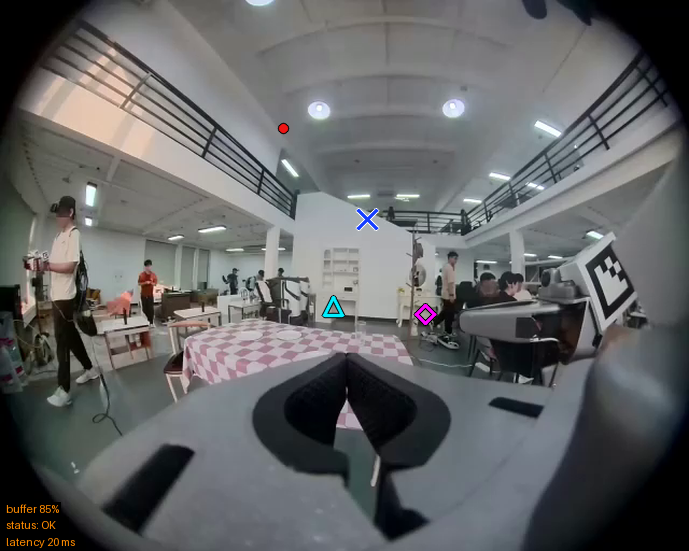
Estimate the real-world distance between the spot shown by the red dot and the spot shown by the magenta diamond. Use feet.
21 feet

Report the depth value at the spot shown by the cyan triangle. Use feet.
13 feet

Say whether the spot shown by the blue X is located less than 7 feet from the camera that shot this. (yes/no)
No

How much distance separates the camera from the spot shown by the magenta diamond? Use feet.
13 feet

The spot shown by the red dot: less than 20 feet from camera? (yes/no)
Yes

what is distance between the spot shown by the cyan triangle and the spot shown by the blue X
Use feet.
8 feet

